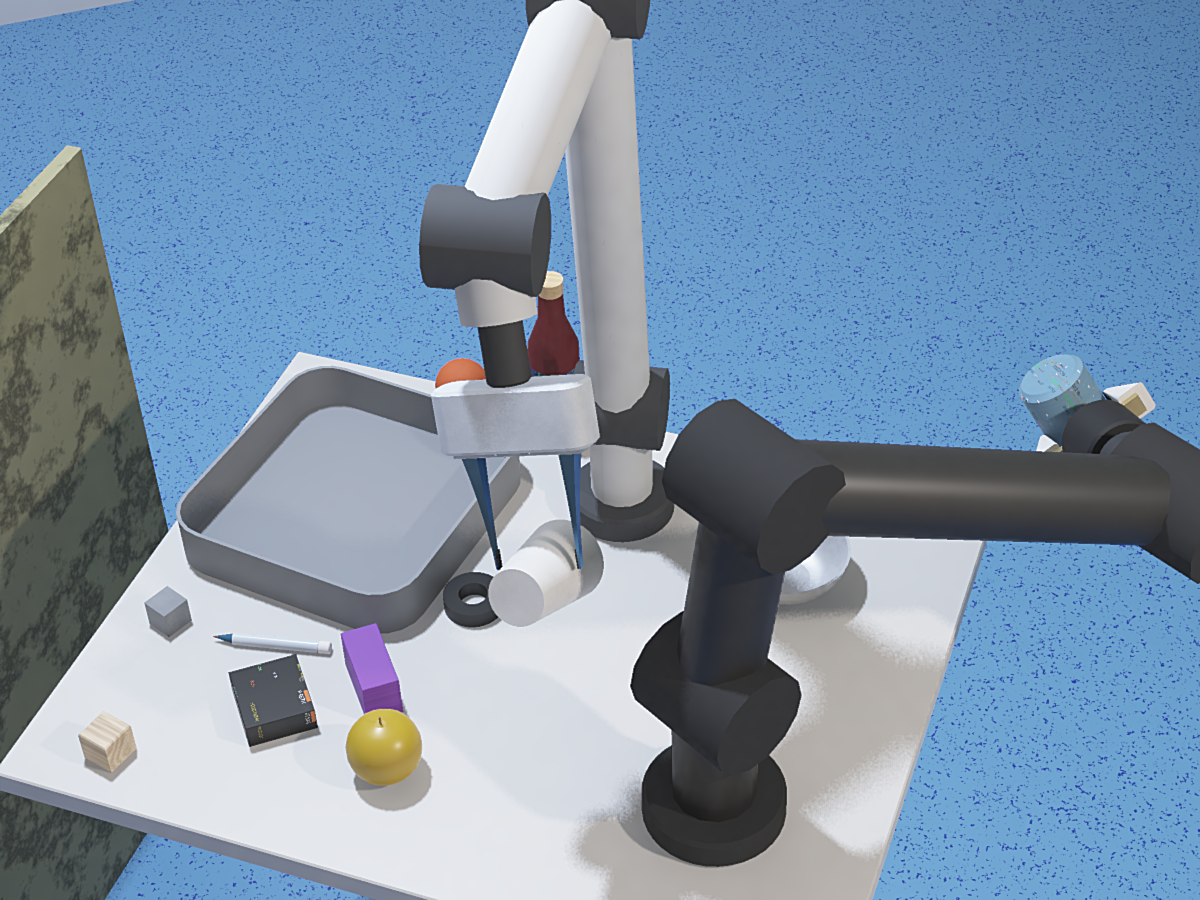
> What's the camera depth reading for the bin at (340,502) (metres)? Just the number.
2.46
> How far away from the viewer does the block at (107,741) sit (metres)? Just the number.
2.16
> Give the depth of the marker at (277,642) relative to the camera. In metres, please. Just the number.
2.29
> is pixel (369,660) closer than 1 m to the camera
Nope.
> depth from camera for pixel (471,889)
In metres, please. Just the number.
2.06
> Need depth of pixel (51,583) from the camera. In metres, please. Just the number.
2.74
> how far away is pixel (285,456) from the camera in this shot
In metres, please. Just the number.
2.52
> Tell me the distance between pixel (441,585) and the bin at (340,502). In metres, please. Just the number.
0.19
